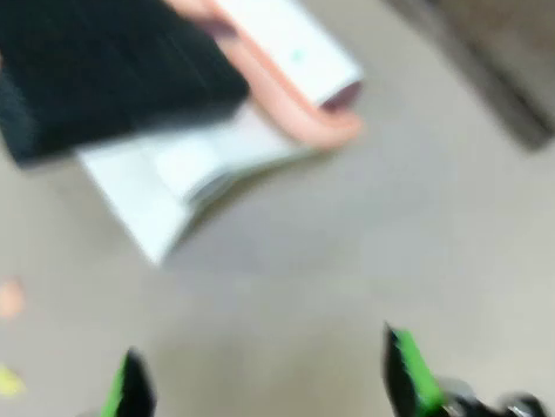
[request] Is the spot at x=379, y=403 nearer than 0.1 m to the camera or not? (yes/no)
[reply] no
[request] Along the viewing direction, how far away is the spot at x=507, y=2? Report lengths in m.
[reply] 0.244 m
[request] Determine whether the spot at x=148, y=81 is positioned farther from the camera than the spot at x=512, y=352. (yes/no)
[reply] no
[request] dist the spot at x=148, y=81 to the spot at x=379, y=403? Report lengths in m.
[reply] 0.209 m
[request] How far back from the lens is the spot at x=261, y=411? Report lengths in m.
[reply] 0.225 m
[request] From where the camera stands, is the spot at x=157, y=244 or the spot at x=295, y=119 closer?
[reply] the spot at x=295, y=119
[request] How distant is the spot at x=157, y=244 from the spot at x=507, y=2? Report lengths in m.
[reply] 0.280 m
